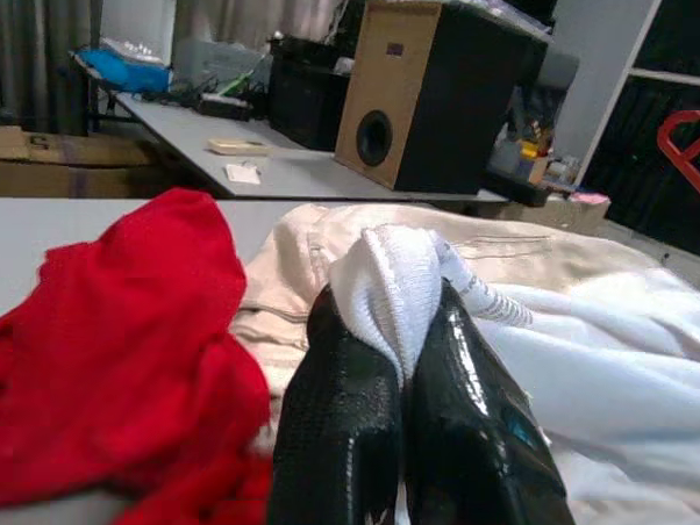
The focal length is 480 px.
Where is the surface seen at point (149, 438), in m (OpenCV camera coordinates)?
(-0.087, 0.076, 0.205)

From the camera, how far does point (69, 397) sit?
0.213 meters

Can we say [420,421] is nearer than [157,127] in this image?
Yes

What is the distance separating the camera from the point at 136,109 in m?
1.130

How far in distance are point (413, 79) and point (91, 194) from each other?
2.826 feet

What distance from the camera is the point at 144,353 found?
231mm

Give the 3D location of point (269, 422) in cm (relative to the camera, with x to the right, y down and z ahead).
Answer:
(-4.0, 7.9, 23.6)

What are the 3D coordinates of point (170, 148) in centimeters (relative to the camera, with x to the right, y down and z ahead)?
(-35.0, -22.3, 92.0)

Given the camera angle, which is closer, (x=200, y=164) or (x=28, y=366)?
(x=28, y=366)

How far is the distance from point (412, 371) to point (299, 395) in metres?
0.016

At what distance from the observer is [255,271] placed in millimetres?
432

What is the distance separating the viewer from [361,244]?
0.075 m

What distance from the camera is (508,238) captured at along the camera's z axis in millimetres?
438

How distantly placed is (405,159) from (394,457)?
908 millimetres

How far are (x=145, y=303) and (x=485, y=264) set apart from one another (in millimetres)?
274

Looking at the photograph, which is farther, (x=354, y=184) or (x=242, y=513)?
(x=354, y=184)

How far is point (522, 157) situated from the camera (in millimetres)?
1210

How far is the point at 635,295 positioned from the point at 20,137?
1.434 meters

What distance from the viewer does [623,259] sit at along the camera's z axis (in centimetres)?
34.7

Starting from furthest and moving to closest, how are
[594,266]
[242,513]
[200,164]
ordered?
[200,164] > [594,266] > [242,513]

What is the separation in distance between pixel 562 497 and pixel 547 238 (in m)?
0.384

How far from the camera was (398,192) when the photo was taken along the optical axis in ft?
3.137

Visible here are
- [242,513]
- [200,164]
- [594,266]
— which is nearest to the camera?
[242,513]
